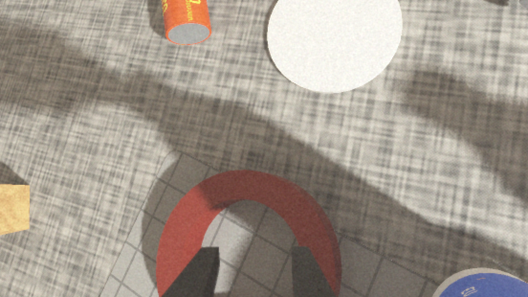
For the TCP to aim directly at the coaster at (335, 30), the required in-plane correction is 4.5cm to the right and 7.2cm up.
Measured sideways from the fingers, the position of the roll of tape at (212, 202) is 3.3cm to the left.
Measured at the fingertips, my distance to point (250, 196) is 9.5cm.
